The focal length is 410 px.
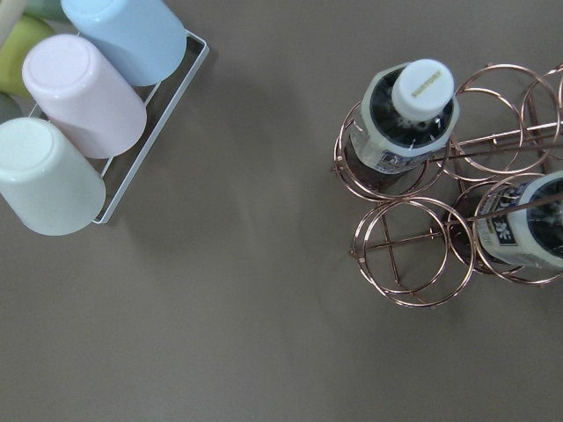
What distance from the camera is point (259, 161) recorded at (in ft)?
1.576

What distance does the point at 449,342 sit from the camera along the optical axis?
454mm

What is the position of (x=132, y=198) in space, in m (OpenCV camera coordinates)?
(-0.180, -0.018, 0.493)

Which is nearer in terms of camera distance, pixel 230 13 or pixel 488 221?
pixel 488 221

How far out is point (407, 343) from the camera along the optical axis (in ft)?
1.504

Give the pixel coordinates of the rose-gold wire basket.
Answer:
(400, 249)

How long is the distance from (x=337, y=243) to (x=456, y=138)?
17.7cm

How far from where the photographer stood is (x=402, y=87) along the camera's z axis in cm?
26.8

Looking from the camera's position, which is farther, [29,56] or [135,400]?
[135,400]

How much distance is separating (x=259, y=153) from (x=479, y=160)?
24.9cm

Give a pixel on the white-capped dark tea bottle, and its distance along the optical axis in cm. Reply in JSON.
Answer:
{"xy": [408, 110], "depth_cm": 27.3}

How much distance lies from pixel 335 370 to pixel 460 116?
32.0 centimetres

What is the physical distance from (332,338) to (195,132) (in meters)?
0.289

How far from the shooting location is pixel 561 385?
441mm

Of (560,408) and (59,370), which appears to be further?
(59,370)

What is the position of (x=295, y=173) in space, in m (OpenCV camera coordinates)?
(0.015, -0.046, 0.476)

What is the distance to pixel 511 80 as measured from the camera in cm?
45.4

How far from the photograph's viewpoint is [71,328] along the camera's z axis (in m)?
0.498

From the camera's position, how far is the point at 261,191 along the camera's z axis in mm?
480
